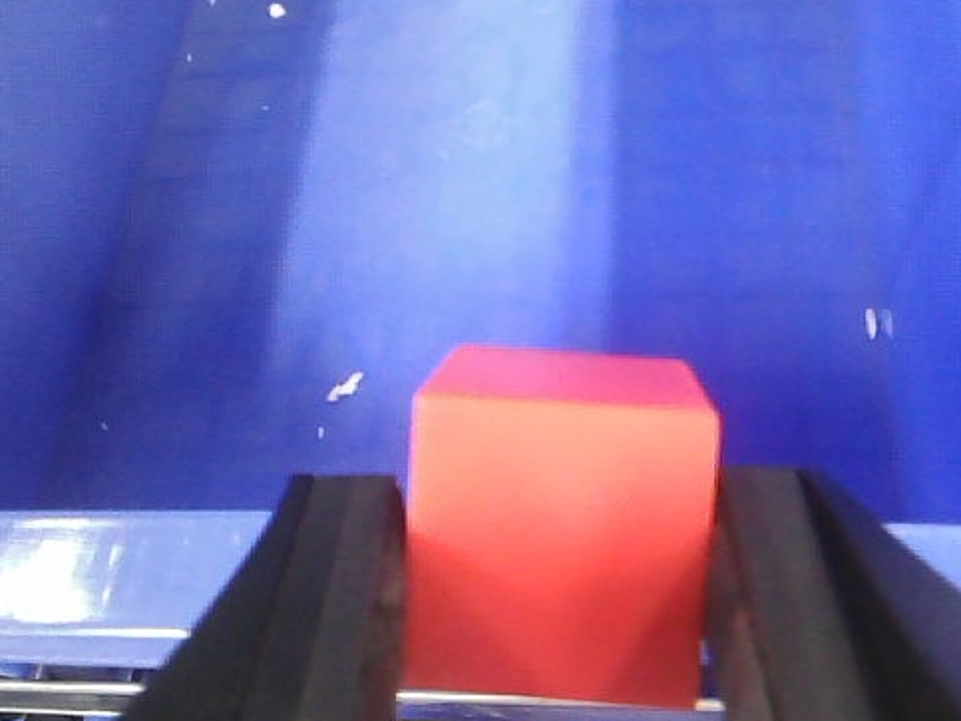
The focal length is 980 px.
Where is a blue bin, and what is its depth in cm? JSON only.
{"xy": [94, 560], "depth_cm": 18.2}
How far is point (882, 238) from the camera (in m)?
0.377
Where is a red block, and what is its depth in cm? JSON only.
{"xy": [566, 522], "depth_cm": 10.2}
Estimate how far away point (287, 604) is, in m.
0.086
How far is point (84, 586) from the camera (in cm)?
17.9
